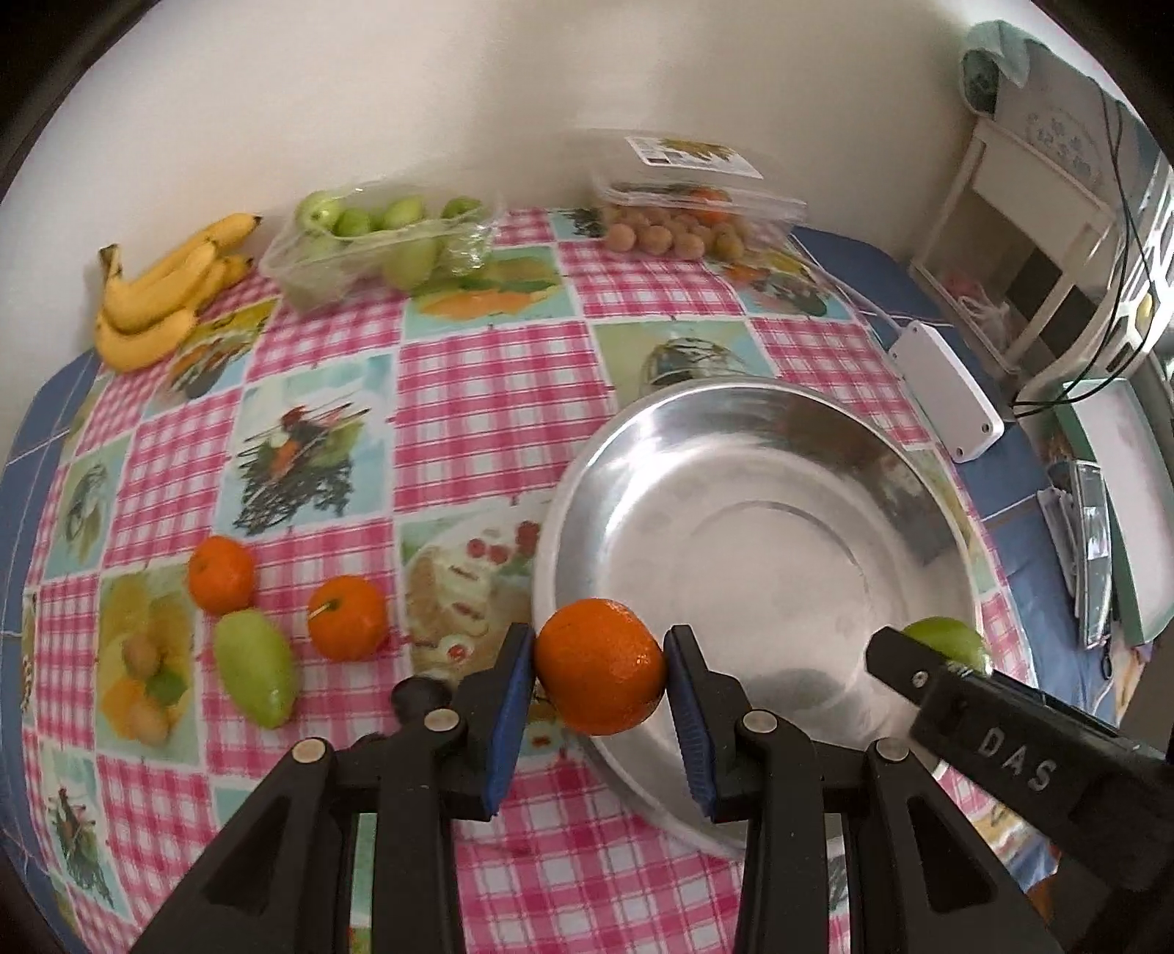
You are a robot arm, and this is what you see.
To grasp the round orange citrus fruit near (599, 666), the gripper must open about 2.9 cm.
The counter near (499, 375) is at a depth of 24.8 cm.
The camera is separated from the round orange citrus fruit near (599, 666) by 9.7 cm.
